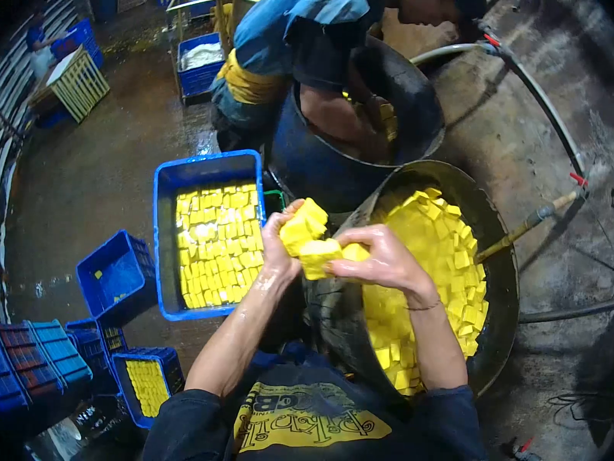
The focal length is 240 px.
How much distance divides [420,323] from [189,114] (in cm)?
183.1

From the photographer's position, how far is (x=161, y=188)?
66.1 centimetres

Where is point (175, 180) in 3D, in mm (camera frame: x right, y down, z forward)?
(-443, -168, 699)

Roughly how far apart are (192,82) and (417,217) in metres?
1.725

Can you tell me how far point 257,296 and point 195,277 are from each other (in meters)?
0.491

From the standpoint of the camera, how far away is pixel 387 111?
0.696 meters

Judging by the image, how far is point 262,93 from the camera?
22.68 inches

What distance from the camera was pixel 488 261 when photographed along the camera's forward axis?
1.924 ft

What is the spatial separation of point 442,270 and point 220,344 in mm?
589

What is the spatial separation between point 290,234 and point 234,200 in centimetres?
52.5

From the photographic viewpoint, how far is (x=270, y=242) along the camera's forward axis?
1.202 ft

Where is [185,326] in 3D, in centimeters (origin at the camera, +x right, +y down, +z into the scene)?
(-73.5, 57.1, 120.1)

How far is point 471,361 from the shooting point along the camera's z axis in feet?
1.740

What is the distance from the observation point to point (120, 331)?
1.030 m

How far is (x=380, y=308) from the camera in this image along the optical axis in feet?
1.672

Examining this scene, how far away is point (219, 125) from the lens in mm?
718

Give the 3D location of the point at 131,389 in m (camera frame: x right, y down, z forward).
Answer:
(-1.040, 0.916, 0.845)
